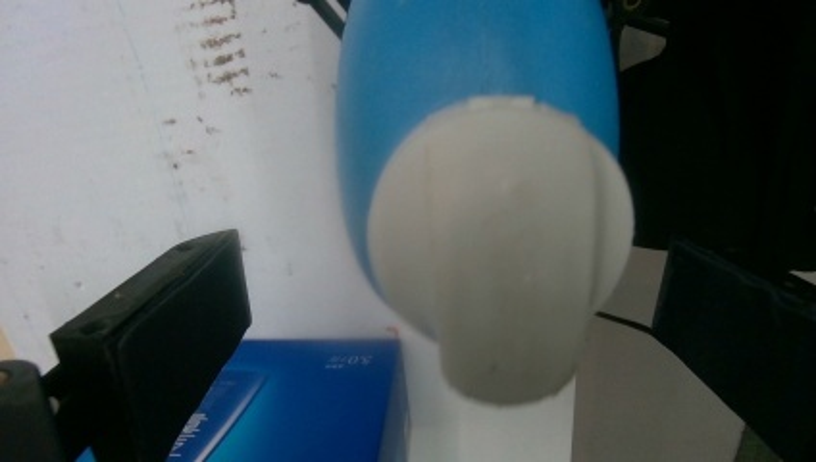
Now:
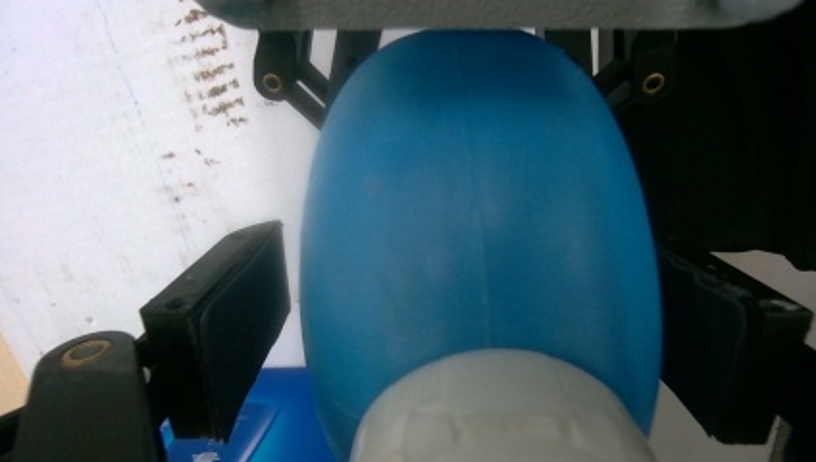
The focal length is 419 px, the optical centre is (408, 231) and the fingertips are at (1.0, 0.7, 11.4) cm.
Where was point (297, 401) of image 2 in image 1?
[284, 370]
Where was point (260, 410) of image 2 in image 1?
[247, 377]
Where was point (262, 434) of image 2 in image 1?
[248, 401]
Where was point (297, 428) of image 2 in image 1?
[284, 395]
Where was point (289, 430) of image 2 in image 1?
[279, 397]
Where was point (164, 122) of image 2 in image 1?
[168, 87]
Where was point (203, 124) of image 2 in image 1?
[206, 92]
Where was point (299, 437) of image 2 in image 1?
[286, 403]
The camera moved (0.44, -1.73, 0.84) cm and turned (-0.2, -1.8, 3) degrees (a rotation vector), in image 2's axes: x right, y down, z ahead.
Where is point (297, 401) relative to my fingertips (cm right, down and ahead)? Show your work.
Match in image 1: (284, 370)
Lens distortion: small
With the camera's turn undone = (284, 370) rotated by (0.2, 1.8, -3) degrees = (306, 373)
Shift in y = 373 − 401 = -28 px
Pixels from centre = 373 − 231 = 142 px
Depth = (focal length × move down − pixels from centre × move ahead) ÷ shift = (419 × (-1.73) − 142 × 0.84) ÷ (-28) = (-724.87 − 119.28) ÷ (-28) = -844.15 ÷ (-28) = 30.1 cm
Right of the camera = (x − centre x) × depth ÷ focal length = (297 − 408) × 30.1 ÷ 419 = -8.0 cm
Down from the camera = (y − centre y) × depth ÷ focal length = (401 − 231) × 30.1 ÷ 419 = 12.2 cm
From the fingertips = (right, down, depth) − fingertips = (-8.0, 12.2, 30.1) − (1.0, 0.7, 11.4) = (-9.0, 11.5, 18.7) cm
Between the fingers? no
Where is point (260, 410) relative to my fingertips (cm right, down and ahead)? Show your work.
Match in image 1: (247, 377)
Lens distortion: small
With the camera's turn undone = (247, 377) rotated by (0.2, 1.8, -3) degrees = (270, 382)
Shift in y = 382 − 410 = -28 px
Pixels from centre = 382 − 231 = 151 px
Depth = (focal length × move down − pixels from centre × move ahead) ÷ shift = (419 × (-1.73) − 151 × 0.84) ÷ (-28) = (-724.87 − 126.84) ÷ (-28) = -851.71 ÷ (-28) = 30.4 cm
Right of the camera = (x − centre x) × depth ÷ focal length = (260 − 408) × 30.4 ÷ 419 = -10.7 cm
Down from the camera = (y − centre y) × depth ÷ focal length = (410 − 231) × 30.4 ÷ 419 = 13.0 cm
From the fingertips = (right, down, depth) − fingertips = (-10.7, 13.0, 30.4) − (1.0, 0.7, 11.4) = (-11.7, 12.3, 19.0) cm
Between the fingers? no
